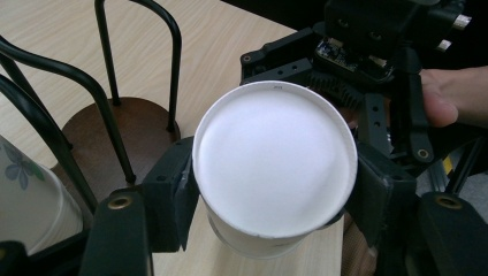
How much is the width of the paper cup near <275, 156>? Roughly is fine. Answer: Side to side, the width of the paper cup near <275, 156> is about 0.05 m.
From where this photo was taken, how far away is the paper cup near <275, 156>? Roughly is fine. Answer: Seen from the camera, the paper cup near <275, 156> lies at a depth of 0.08 m.
